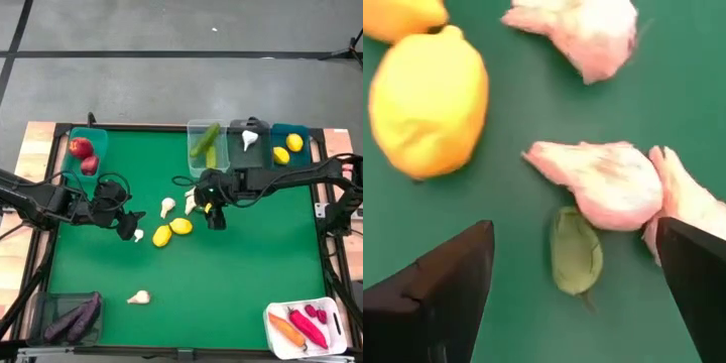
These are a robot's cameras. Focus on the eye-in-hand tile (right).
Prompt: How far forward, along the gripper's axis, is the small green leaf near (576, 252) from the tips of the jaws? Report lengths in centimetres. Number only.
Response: 5

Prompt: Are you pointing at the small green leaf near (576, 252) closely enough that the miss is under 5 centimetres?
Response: Yes

